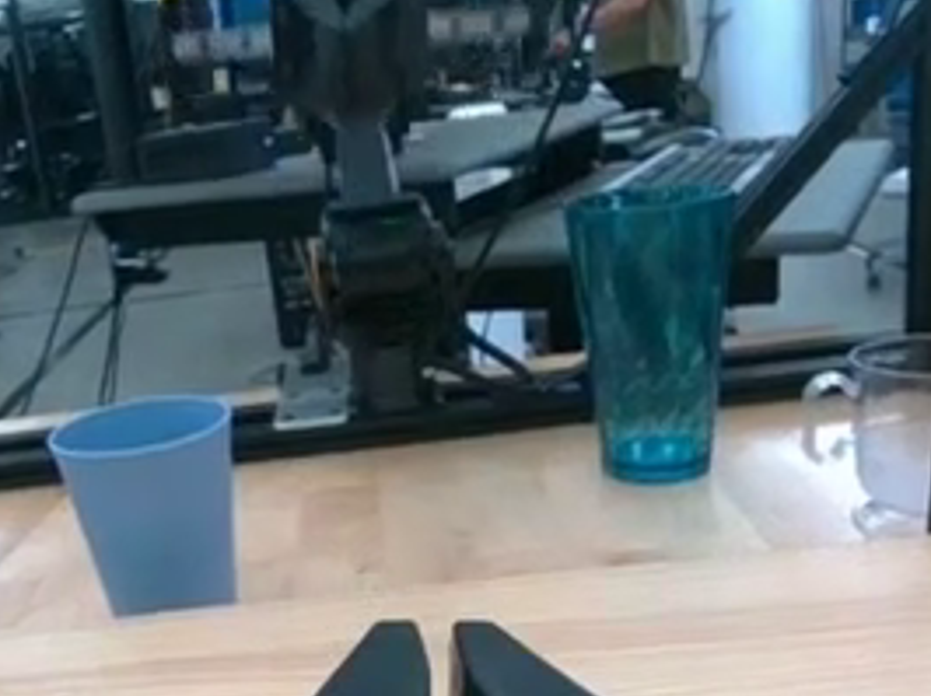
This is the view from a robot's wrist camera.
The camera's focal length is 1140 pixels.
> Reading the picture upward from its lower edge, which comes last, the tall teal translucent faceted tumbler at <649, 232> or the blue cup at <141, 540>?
the tall teal translucent faceted tumbler
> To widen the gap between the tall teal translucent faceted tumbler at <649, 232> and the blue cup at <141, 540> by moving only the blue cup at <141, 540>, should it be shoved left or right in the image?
left
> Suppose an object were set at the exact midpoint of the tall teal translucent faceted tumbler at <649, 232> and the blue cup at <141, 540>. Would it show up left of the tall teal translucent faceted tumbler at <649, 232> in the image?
yes
